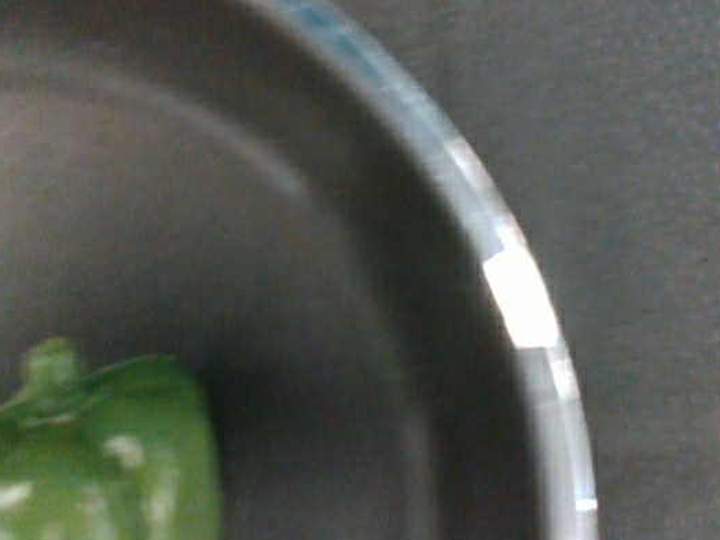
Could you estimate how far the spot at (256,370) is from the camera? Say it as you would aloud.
Eighteen centimetres.
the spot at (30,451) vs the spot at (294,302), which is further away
The spot at (294,302).
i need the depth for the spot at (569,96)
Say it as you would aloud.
Eighteen centimetres.
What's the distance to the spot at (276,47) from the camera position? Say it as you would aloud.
Fifteen centimetres.
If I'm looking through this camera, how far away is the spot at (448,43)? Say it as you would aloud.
Eighteen centimetres.
